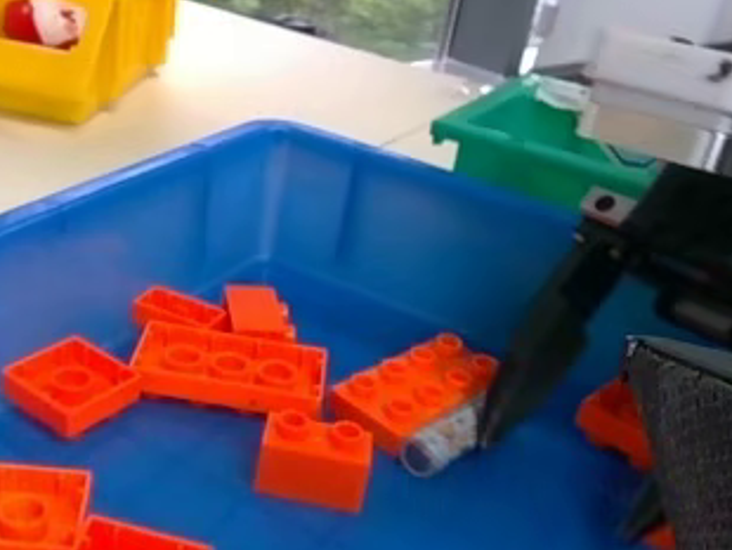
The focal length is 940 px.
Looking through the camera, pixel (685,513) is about 92 millimeters away.
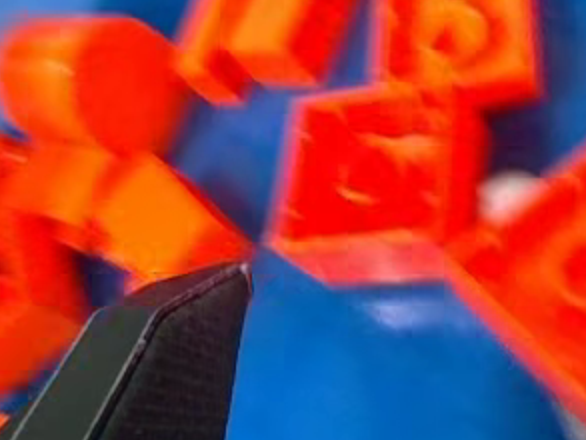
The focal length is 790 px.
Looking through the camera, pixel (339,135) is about 146 millimeters away.
